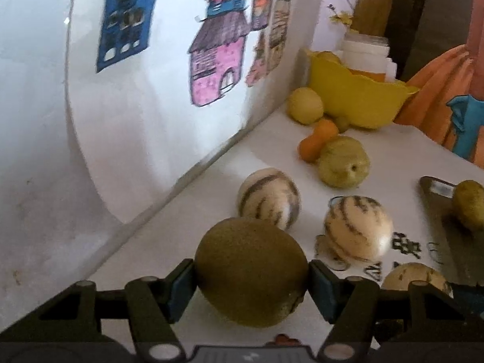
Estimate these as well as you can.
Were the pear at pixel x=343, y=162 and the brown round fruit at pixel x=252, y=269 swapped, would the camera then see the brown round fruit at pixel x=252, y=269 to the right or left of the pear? right
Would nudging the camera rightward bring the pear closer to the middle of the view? yes
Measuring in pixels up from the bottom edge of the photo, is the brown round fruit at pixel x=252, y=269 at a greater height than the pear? no
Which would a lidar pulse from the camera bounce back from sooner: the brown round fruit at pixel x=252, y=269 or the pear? the brown round fruit
